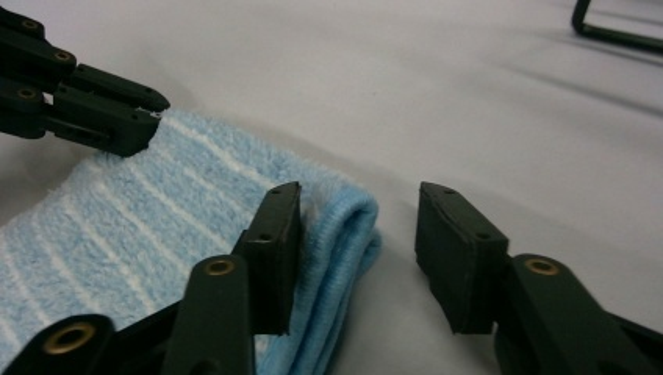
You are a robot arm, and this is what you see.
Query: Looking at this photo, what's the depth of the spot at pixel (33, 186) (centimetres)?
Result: 18.5 cm.
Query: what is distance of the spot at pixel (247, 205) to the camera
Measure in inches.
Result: Maybe 4.0 in.
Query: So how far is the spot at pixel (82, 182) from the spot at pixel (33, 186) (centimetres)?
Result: My estimate is 6.9 cm.
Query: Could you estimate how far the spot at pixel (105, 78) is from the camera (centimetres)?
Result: The spot at pixel (105, 78) sits about 15.1 cm away.
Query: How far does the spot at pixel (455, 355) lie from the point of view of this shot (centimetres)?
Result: Approximately 9.7 cm.
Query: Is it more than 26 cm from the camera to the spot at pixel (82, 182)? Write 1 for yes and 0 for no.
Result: 0
